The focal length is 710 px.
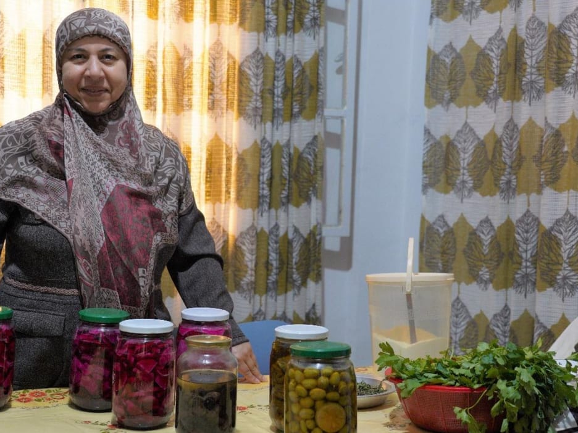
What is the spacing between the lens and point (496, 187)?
2.61 metres

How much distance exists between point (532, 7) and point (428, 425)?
1.79m

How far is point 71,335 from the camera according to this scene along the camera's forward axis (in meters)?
1.46

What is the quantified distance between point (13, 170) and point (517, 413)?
1.08 meters

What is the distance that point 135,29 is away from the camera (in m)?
2.50

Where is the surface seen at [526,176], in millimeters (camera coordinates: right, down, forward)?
(826, -139, 2514)

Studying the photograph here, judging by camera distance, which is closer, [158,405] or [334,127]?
[158,405]

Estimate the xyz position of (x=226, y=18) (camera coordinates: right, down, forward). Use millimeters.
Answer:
(-234, -747, 2655)

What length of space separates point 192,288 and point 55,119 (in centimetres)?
50

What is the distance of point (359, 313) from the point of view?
10.4 ft

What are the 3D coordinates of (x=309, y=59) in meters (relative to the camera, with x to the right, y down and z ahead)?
(0.08, -0.61, 2.77)

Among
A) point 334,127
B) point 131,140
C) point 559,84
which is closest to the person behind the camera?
point 131,140

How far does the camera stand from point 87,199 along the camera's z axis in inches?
59.6

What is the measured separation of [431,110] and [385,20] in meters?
0.55

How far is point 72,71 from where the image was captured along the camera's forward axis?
5.16 feet

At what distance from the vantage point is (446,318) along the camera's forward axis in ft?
4.53

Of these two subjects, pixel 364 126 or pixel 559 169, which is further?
pixel 364 126

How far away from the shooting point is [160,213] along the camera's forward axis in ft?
5.23

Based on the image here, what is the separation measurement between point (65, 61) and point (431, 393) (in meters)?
1.09

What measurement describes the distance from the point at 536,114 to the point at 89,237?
5.44 feet

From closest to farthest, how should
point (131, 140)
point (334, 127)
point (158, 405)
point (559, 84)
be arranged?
point (158, 405) → point (131, 140) → point (559, 84) → point (334, 127)

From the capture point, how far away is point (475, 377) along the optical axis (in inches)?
43.4

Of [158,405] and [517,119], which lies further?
[517,119]
